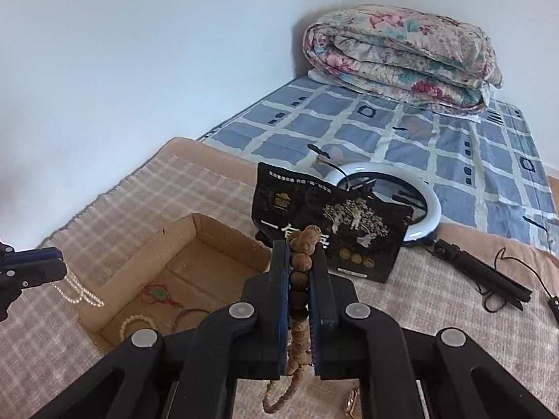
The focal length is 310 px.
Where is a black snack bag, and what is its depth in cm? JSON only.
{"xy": [363, 228], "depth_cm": 43.8}
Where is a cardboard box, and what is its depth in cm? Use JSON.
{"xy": [202, 262], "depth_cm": 47.5}
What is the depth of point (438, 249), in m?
0.504
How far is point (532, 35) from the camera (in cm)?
105.5
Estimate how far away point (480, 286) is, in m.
0.447
